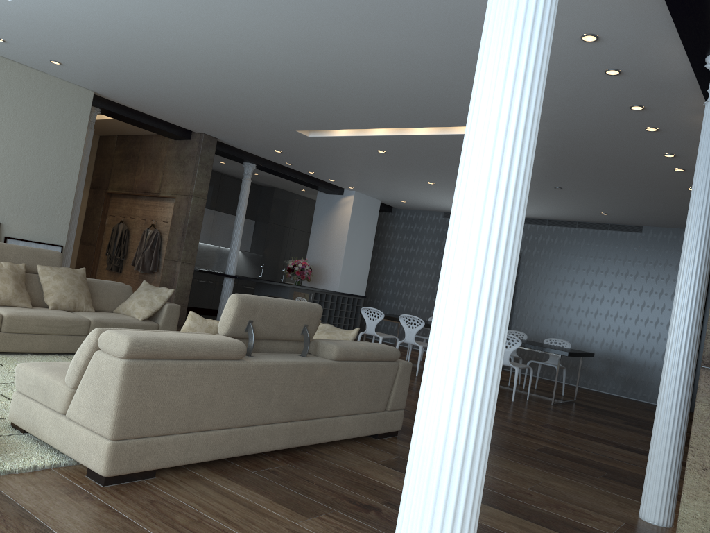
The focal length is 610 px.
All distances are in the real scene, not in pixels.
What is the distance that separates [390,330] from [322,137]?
6318 mm

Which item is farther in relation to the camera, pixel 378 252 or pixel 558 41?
pixel 378 252

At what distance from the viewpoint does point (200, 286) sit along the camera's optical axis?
40.7 feet

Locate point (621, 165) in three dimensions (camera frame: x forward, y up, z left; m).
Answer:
(7.11, 1.17, -3.08)

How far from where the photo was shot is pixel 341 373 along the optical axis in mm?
4117

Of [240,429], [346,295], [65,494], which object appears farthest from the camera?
[346,295]

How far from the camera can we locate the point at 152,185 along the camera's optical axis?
9902mm

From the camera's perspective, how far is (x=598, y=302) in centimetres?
1106

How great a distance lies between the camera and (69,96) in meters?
7.63

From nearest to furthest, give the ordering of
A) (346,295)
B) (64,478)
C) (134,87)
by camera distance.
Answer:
(64,478) → (134,87) → (346,295)

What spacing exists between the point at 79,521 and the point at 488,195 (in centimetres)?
210

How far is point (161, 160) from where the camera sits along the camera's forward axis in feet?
32.3

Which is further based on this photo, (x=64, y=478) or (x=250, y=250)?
(x=250, y=250)

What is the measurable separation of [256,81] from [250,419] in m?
3.96

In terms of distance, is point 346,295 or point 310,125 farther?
point 346,295

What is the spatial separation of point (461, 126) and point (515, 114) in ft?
17.9

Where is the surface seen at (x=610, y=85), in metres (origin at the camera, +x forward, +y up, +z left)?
(4.83, 1.42, -2.01)

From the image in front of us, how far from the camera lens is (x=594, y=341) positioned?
36.1 ft

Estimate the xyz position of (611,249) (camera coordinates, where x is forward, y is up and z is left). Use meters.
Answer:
(11.04, 0.31, -4.60)

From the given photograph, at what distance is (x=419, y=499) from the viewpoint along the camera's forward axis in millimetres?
1365

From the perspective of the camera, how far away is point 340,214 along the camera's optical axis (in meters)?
12.5

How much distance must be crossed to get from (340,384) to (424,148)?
4.52 metres

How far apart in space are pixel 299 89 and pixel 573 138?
2.89m
